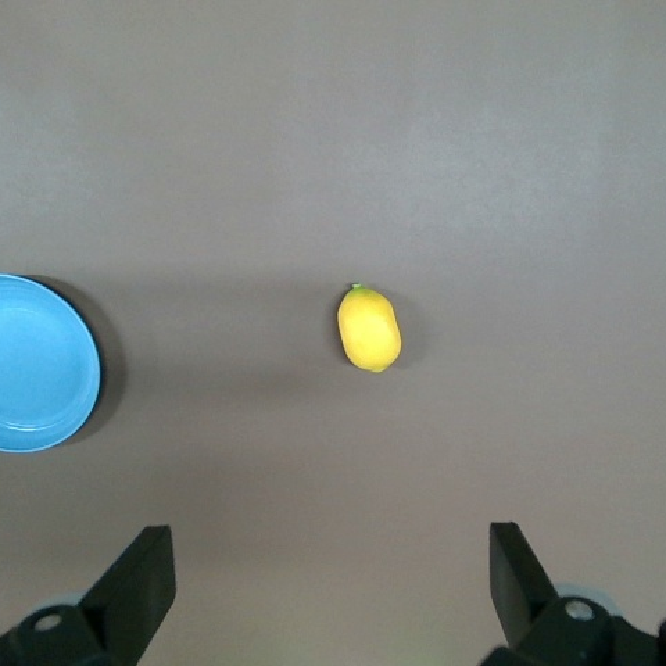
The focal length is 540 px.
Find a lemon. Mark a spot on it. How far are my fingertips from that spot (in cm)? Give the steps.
Where the fingertips would meet: pixel (332, 530), depth ≈ 16.4 cm
Lemon: pixel (366, 318), depth ≈ 53.0 cm
Ahead = object depth − fingertip depth = 53.0 − 16.4 = 36.6 cm
Right of the fingertips ≈ 1.0 cm
Down from the fingertips ≈ -7.6 cm
Total distance = √(ahead² + right² + down²) = √(36.6² + 1.0² + (-7.6)²) = 37.4 cm
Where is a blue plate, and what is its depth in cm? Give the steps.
Pixel: (9, 353)
Edge pixels: (10, 275), (10, 451)
Apparent span = 451 − 275 = 176 px
Real span ≈ 19.7 cm
Depth = focal length × real span / apparent span = 540 × 19.7 / 176 = 60.4 cm
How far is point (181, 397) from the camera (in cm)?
60.3
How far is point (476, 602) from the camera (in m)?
0.65
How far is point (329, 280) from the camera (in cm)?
57.7
